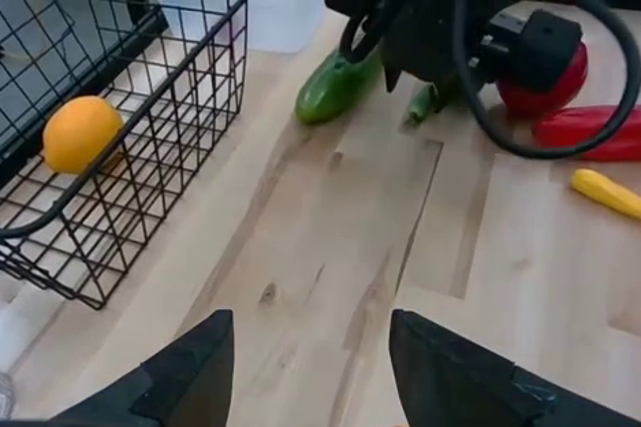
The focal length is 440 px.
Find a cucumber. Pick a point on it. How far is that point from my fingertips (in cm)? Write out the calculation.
Where the fingertips would meet: pixel (314, 328), depth ≈ 11.0 cm
Cucumber: pixel (341, 81), depth ≈ 40.9 cm
Forward = object depth − fingertip depth = 40.9 − 11.0 = 29.9 cm
Right of the fingertips ≈ 5.3 cm
Down from the fingertips ≈ -17.5 cm
Total distance = √(forward² + right² + down²) = √(29.9² + 5.3² + (-17.5)²) = 35.0 cm
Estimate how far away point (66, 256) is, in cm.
35.5
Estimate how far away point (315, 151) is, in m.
0.403
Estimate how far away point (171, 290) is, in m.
0.328
